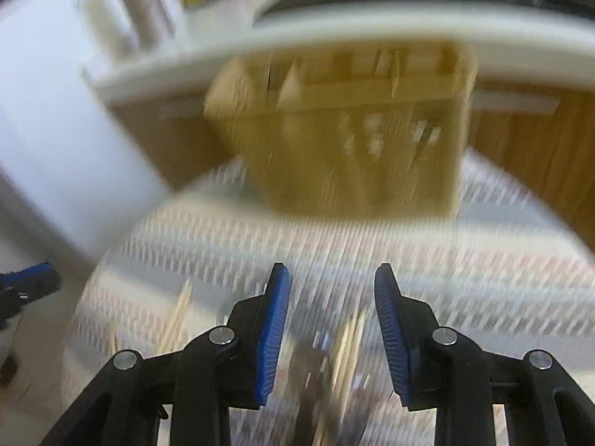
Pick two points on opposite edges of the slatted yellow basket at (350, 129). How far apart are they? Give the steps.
Physical size ≈ 14.8 cm
Edges: (339, 43), (342, 217)
Apparent size = √((342 − 339)² + (217 − 43)²) = 174 px
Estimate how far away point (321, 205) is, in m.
0.286
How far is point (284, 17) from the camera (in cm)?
41.3
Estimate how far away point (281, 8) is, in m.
0.450
